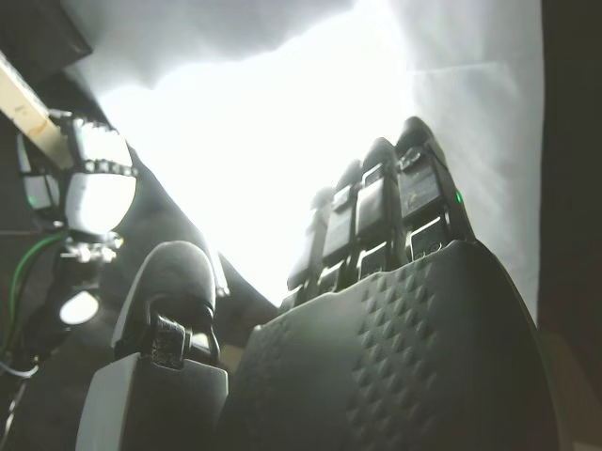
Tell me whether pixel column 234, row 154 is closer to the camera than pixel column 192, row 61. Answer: nope
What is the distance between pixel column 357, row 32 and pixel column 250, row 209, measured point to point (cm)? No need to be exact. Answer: ~38 cm
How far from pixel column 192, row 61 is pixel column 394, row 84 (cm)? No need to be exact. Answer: ~29 cm
